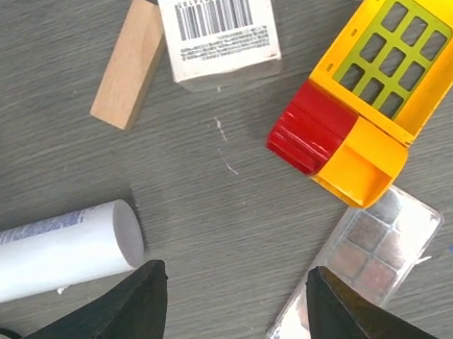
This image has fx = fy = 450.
Need to know: does aligning with the red-and-yellow block seen at (386, 80) require a leftward move of the jaws?
No.
How far forward, along the gripper's axis, is the barcoded box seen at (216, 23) from the tips of the jaws? (in cm) Number only.
14.1
What is the lateral distance, with direction, from the gripper tips to the barcoded box? (in cm) Number only. Use signs: + is left.
1.0
the tan wooden block seen at (129, 64) less than 9cm from the end effector fingertips
No.
Distance the end effector must still advance to draw level with the red-and-yellow block seen at (386, 80)? (in cm) Number only.
15.0
